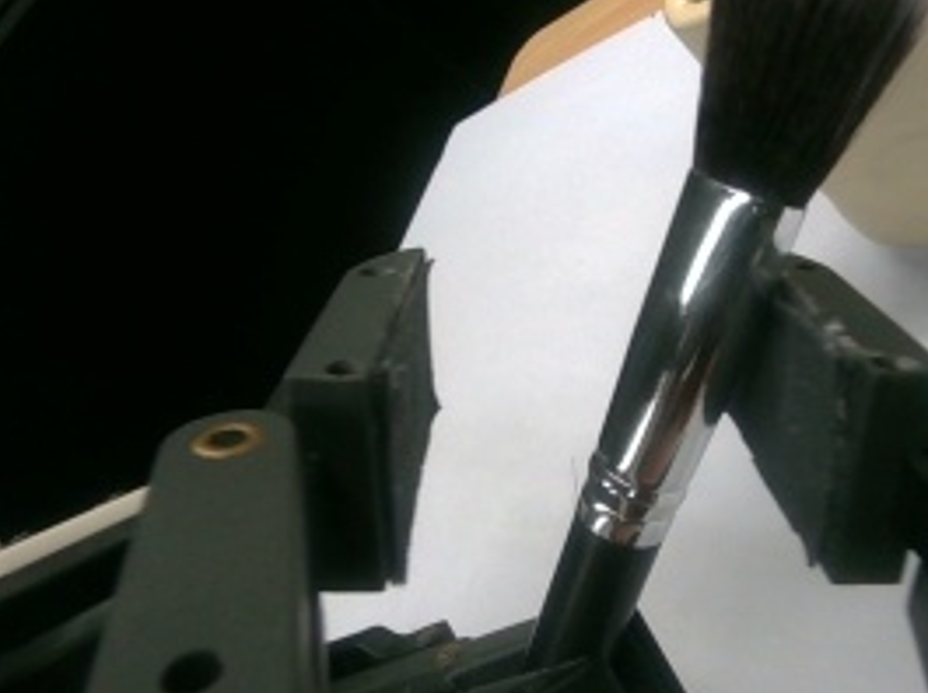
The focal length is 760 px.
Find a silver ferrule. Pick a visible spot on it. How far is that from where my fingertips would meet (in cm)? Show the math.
Where the fingertips would meet: at (588, 376), depth ≈ 11.2 cm
Silver ferrule: at (670, 393), depth ≈ 8.5 cm
Ahead = object depth - fingertip depth = 8.5 - 11.2 = -2.7 cm
Right of the fingertips ≈ 0.7 cm
Down from the fingertips ≈ 0.0 cm
Distance = √(ahead² + right² + down²) = √((-2.7)² + 0.7² + 0.0²) = 2.8 cm
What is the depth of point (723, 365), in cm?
8.5
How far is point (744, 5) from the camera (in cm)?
6.6
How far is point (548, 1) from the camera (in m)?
1.484
